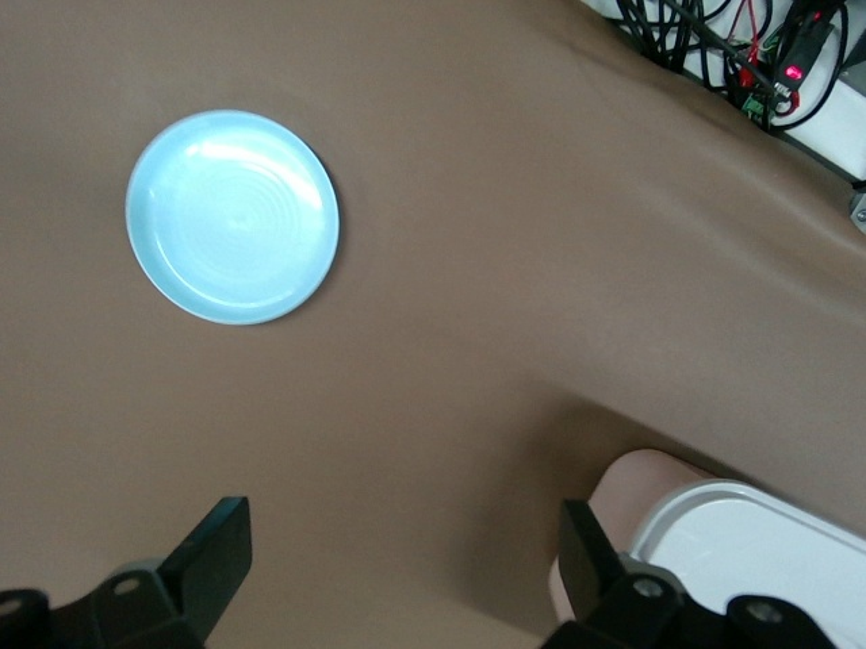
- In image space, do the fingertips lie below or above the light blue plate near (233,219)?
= below
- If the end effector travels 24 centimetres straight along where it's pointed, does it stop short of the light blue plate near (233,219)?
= yes
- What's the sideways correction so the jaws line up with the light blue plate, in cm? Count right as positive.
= -17.6
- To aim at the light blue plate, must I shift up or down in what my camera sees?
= up
